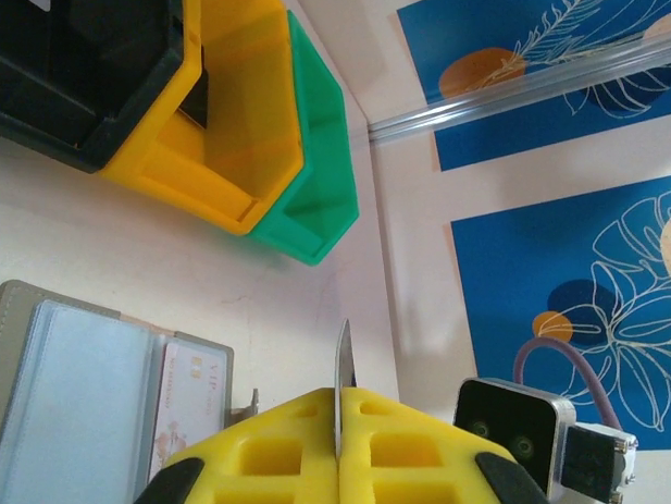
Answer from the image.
Q: Give me the range from the camera to point <622, 95>. (in m)
A: 0.787
Q: From the camera's point of view, which is nearer: point <361, 68> or the card holder at <83, 394>?
A: card holder at <83, 394>
Q: What's the camera depth reading for point <137, 466> (m)?
A: 0.208
Q: Depth comparison between point <298, 392> and point <109, 107>: which is farther?
A: point <298, 392>
Q: Is point <255, 300> nearer than 0.2 meters to the camera or not?
A: No
Q: how far apart the card holder at <83, 394> and point <255, 300>
(in m)
A: 0.169
Q: How far is point <49, 470> from me, looking through this camera (m)?
A: 0.172
Q: Point <137, 466> to point <298, 392>, how far (m)?
A: 0.194
